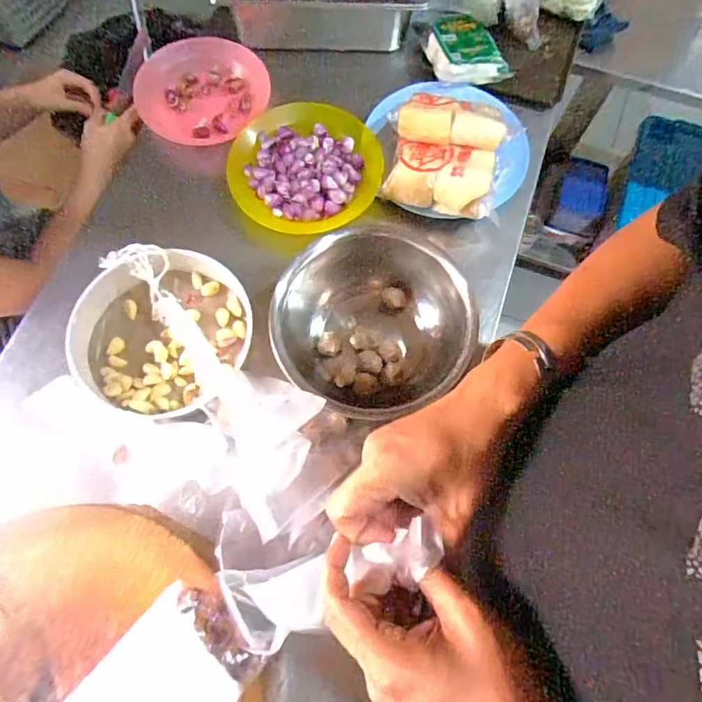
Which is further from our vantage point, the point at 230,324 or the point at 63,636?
the point at 230,324

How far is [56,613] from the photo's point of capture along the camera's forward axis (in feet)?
1.474

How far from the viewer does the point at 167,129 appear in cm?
70.8

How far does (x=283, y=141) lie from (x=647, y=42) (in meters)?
0.712

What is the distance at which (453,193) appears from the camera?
2.052 ft

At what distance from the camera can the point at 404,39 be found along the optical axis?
0.739 meters

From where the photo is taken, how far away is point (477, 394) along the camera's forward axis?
0.337 metres

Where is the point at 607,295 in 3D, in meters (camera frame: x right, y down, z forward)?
(0.208, -0.045, 0.379)

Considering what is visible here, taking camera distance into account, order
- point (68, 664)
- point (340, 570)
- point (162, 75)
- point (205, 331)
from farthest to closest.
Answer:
1. point (162, 75)
2. point (205, 331)
3. point (68, 664)
4. point (340, 570)

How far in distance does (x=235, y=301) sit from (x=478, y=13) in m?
0.585

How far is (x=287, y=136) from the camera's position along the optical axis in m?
0.673

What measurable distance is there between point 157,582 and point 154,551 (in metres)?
0.028

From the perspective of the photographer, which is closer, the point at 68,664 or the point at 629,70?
the point at 68,664

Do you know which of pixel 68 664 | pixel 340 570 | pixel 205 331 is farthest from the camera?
pixel 205 331

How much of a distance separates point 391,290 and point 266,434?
0.252m

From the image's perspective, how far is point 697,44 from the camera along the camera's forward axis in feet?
2.827

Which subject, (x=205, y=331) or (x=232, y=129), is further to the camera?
(x=232, y=129)

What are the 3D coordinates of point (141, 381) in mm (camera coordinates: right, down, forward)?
(-262, 38, 585)

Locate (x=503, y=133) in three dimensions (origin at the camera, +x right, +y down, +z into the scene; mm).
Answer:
(204, -291, 627)

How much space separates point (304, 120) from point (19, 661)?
72.1 cm

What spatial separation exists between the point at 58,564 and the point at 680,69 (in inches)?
49.69

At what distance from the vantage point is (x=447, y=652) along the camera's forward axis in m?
0.257

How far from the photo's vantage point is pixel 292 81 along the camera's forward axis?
817mm
